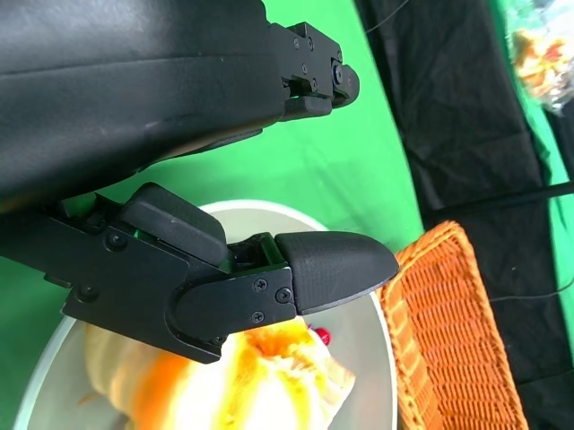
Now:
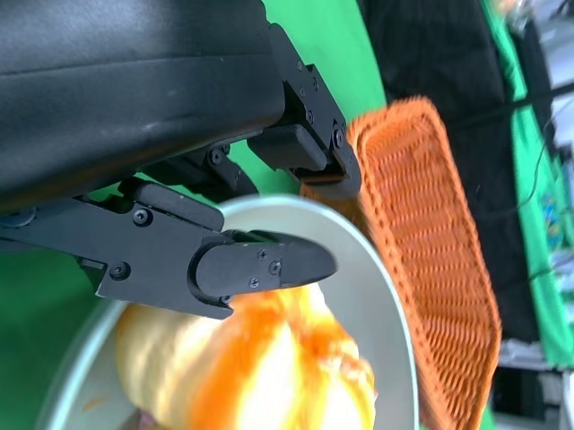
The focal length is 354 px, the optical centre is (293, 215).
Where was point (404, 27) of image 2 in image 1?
[438, 109]
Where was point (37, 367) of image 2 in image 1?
out of view
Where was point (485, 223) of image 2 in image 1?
[522, 305]
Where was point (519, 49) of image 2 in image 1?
[557, 128]
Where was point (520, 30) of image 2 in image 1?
[558, 108]
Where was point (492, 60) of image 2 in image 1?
[527, 144]
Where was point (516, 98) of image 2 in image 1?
[553, 181]
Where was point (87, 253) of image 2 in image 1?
on the gripper
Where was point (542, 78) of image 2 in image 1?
out of view
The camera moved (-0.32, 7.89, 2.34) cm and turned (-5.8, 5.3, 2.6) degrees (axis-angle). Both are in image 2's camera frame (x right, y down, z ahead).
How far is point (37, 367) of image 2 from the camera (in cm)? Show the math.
In image 1: out of view, so can't triangulate
Depth by eye ≈ 16.1 cm
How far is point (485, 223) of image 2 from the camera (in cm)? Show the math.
In image 1: (522, 305)
Lens distortion: small
With the camera's turn undone = (522, 305) rotated by (5.8, -5.3, -2.6) degrees = (477, 255)
Shift in y = 255 − 223 = 32 px
Pixels from centre = 255 − 215 = 40 px
Depth = (focal length × move down − pixels from centre × move ahead) / shift = (354 × 7.89 − 40 × 2.34) / 32 = (2793.06 − 93.6) / 32 = 2699.46 / 32 = 84.4 cm
